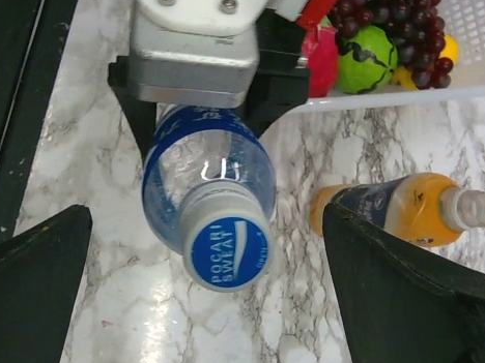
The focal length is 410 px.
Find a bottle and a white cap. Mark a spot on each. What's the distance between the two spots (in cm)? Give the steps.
Bottle: pixel (208, 175), depth ≈ 15.7 cm
White cap: pixel (224, 225), depth ≈ 12.4 cm
Difference across the image ≈ 1.5 cm
Depth difference = 15.7 - 12.4 = 3.3 cm
Straight-line distance = √(difference across the image² + depth difference²) = √(1.5² + 3.3²) = 3.6 cm
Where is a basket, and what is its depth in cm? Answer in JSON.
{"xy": [473, 11], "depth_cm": 50.0}
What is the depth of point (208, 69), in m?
0.13
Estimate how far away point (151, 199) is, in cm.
17.0
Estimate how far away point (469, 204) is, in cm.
29.1
